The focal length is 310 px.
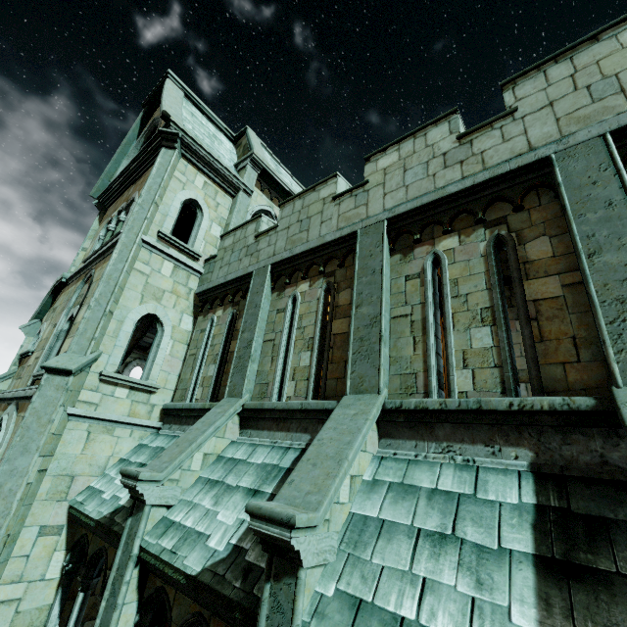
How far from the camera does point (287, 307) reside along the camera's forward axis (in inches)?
283

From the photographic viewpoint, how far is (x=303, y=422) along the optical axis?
562 cm

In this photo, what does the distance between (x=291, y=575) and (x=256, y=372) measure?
169 inches

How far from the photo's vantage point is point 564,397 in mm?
3408

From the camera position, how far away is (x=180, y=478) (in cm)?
543

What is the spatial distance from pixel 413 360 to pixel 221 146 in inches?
525

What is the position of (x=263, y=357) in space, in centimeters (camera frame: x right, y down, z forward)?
(-114, 99, 710)

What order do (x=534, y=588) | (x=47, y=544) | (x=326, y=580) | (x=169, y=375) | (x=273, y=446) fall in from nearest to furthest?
(x=534, y=588), (x=326, y=580), (x=273, y=446), (x=47, y=544), (x=169, y=375)

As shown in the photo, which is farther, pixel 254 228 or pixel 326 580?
pixel 254 228

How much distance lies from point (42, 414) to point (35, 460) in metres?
0.88

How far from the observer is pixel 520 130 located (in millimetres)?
5035

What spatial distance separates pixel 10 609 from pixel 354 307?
28.2 feet

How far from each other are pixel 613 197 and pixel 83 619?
12.0 meters

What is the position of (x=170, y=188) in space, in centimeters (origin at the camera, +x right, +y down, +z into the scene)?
(-463, -405, 1017)

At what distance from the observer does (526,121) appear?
503cm

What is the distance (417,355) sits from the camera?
15.8ft

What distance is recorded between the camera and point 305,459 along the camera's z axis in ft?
13.1

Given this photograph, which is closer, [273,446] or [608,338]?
[608,338]

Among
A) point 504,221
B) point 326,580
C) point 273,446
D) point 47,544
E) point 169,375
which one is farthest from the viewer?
point 169,375

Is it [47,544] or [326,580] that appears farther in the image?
[47,544]

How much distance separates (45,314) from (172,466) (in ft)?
38.0

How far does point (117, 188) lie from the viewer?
1280 centimetres

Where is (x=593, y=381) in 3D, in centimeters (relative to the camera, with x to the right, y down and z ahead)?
(307, 75, 345)
